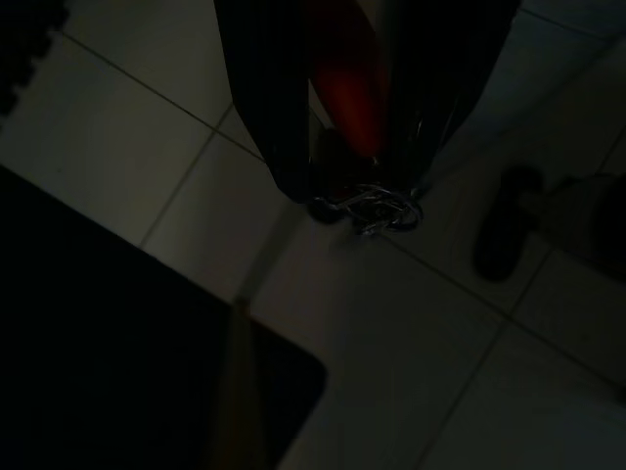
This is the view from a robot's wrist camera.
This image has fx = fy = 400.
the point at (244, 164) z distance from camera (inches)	25.9
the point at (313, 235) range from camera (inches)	25.4
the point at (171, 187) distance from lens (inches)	26.6
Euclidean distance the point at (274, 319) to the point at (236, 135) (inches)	12.3
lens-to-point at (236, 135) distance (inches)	26.2
